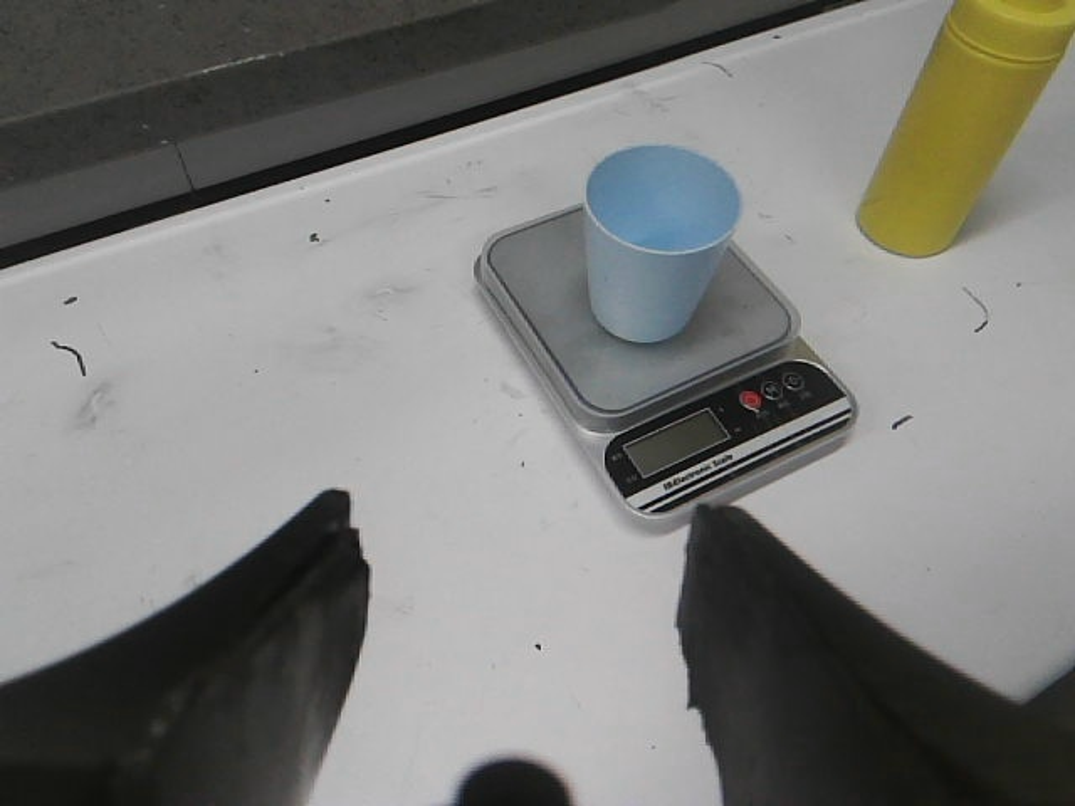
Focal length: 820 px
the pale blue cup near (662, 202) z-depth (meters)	0.433
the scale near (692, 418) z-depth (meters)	0.434
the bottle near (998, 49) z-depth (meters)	0.434
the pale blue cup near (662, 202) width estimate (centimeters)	6.7
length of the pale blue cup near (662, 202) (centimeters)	9.8
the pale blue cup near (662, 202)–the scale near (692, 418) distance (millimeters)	115
